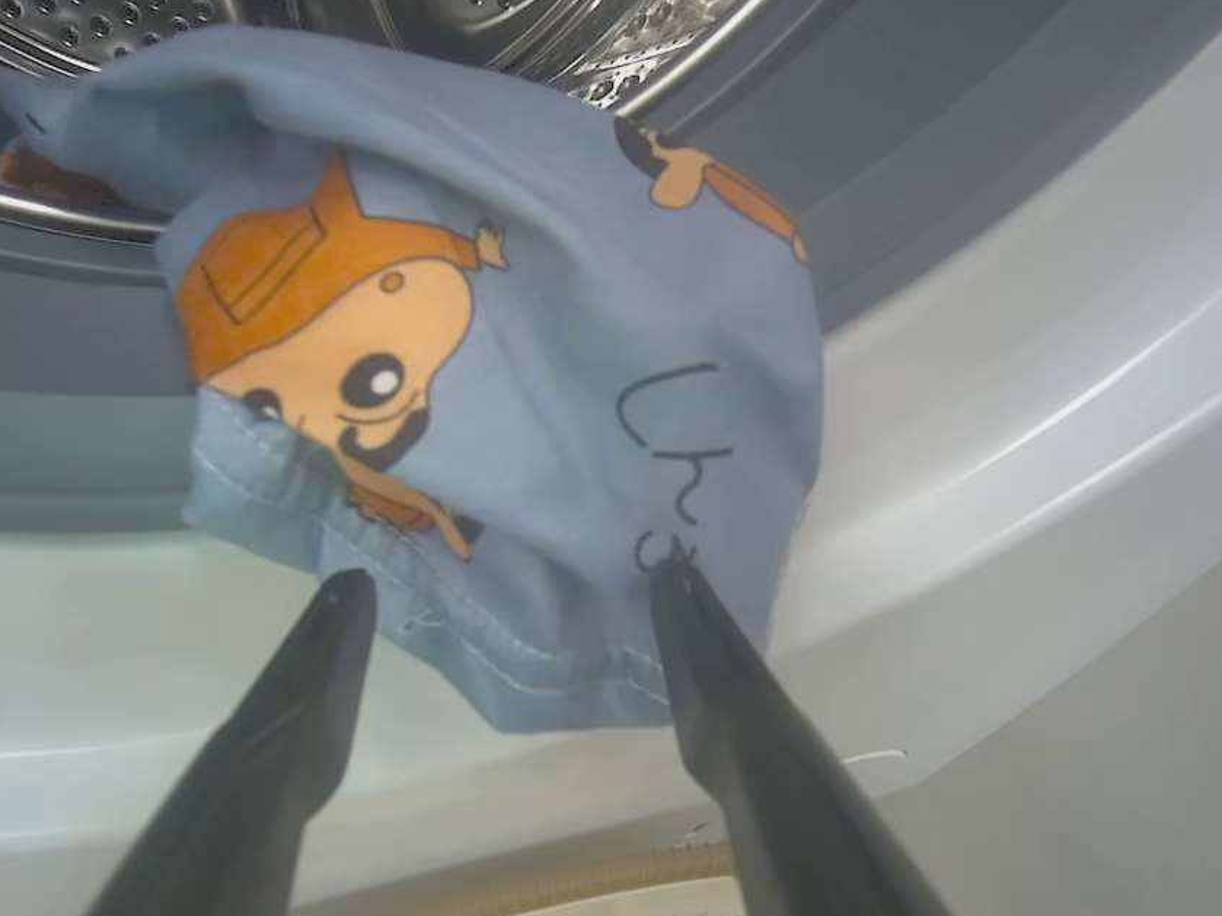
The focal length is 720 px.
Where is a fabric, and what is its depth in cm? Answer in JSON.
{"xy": [491, 287], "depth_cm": 10.8}
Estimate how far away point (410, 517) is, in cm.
11.2
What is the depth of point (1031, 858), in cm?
40.9
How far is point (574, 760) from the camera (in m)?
0.217
